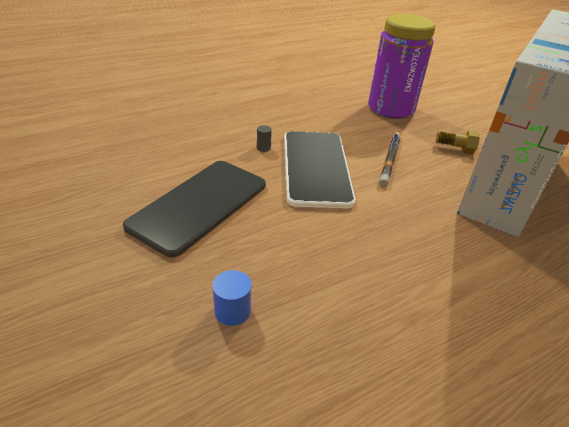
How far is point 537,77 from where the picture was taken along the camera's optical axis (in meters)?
0.35

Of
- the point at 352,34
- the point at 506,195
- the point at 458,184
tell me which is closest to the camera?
the point at 506,195

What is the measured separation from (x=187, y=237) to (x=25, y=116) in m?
0.33

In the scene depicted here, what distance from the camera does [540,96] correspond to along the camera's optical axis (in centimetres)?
35.8

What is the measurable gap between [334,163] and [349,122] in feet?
0.40

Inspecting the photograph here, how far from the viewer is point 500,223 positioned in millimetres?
434

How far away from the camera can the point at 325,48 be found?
81.8 cm

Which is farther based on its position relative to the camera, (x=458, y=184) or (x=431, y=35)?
(x=431, y=35)

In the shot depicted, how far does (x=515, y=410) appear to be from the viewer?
0.29 meters

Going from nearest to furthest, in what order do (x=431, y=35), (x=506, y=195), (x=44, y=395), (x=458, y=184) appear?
(x=44, y=395)
(x=506, y=195)
(x=458, y=184)
(x=431, y=35)

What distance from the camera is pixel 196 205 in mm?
428

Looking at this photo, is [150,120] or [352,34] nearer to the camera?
[150,120]

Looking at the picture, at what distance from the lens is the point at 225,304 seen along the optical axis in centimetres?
31.8

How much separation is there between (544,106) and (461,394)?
0.774ft

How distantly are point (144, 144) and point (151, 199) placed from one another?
0.11 meters

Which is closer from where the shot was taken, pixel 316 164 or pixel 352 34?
pixel 316 164

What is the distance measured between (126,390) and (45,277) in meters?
0.13

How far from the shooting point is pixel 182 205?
1.399ft

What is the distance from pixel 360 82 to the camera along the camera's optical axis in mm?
705

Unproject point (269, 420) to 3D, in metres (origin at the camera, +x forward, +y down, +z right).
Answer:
(0.279, 0.130, -0.009)

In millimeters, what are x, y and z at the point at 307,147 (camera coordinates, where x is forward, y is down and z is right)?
(524, -78, 27)

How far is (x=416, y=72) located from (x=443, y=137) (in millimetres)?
94

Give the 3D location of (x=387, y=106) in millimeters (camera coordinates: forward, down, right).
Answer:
(598, -144, 138)
